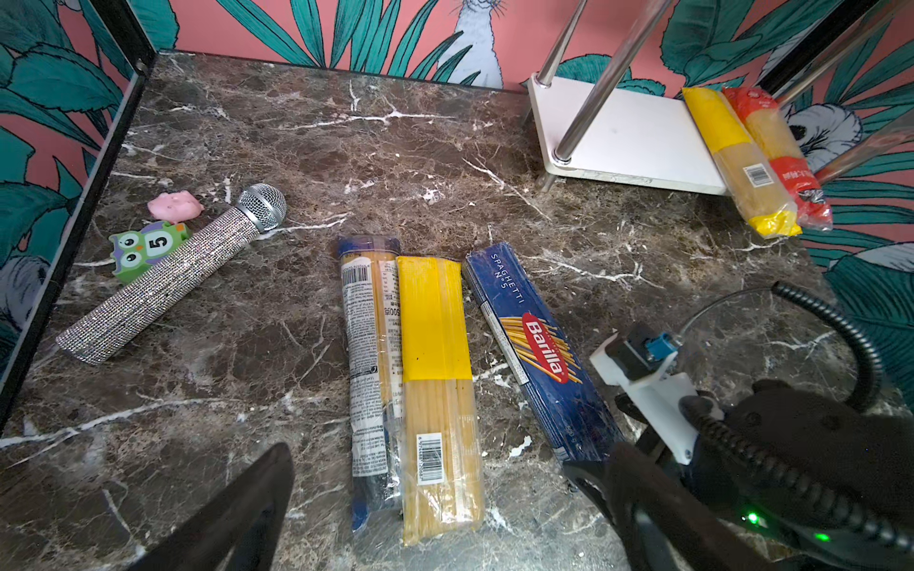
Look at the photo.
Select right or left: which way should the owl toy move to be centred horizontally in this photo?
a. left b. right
b. right
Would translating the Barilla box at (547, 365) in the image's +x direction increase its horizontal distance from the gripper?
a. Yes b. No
a. Yes
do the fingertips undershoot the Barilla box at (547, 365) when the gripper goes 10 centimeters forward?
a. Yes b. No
a. Yes
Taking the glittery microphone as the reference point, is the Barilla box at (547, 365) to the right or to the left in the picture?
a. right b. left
a. right
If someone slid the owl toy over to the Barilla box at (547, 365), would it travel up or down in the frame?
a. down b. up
a. down
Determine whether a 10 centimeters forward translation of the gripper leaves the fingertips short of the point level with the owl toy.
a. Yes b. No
a. Yes
